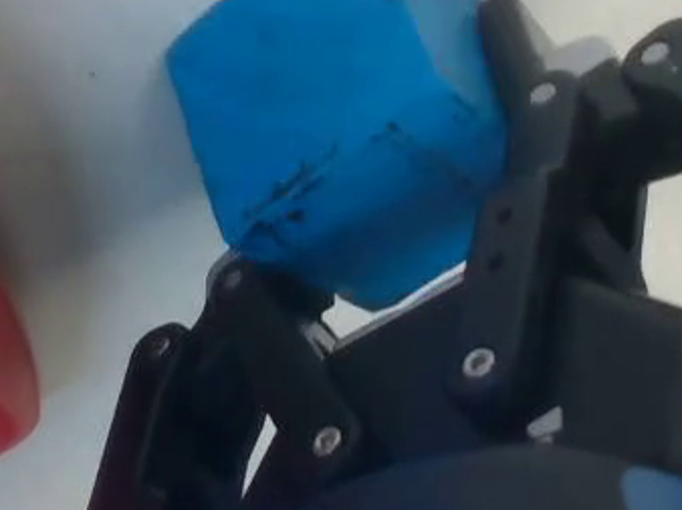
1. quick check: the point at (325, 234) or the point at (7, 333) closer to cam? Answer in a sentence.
The point at (325, 234) is closer.
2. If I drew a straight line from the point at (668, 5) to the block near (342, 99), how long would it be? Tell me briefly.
Best guess: 10.9 cm.
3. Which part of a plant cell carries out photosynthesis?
Photosynthesis takes place in the chloroplasts.
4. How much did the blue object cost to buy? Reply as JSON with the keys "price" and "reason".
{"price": null, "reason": "The photo can't show what the object cost."}
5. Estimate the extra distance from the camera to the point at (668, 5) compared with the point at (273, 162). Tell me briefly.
Roughly 7.1 cm.
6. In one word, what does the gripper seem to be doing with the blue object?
Grasping
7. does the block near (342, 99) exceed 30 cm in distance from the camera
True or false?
False
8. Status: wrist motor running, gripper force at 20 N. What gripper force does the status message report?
The status message reports a gripper force of 20 N.
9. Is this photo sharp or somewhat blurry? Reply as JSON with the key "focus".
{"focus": "somewhat blurry"}
